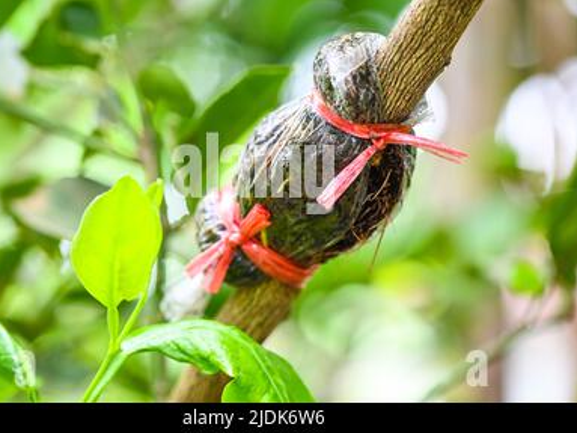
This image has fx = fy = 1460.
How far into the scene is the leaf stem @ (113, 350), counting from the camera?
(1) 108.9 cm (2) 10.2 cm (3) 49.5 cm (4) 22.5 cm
3
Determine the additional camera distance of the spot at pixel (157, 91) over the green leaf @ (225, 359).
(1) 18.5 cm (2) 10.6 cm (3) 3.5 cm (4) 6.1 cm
1
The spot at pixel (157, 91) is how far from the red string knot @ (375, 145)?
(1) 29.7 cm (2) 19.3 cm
2
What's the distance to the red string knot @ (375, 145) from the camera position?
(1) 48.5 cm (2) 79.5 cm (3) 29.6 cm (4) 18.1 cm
1
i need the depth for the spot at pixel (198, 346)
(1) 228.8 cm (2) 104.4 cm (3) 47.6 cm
3
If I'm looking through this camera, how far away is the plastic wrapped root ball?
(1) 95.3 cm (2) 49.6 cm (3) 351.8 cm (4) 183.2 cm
2
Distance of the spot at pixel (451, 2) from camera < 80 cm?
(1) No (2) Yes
2
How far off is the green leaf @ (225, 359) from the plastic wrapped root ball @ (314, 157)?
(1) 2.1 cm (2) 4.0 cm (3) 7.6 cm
3
